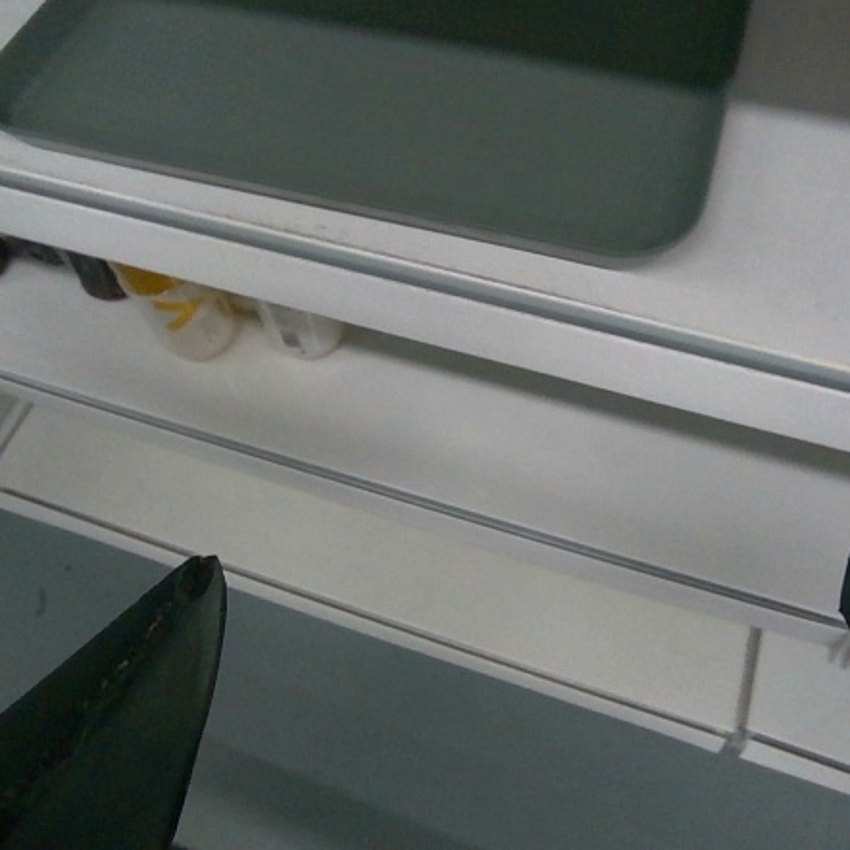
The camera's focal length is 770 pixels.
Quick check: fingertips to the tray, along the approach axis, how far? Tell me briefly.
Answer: Something like 33.0 cm.
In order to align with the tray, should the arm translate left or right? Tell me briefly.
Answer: Left!
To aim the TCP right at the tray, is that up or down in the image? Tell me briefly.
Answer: Go up.
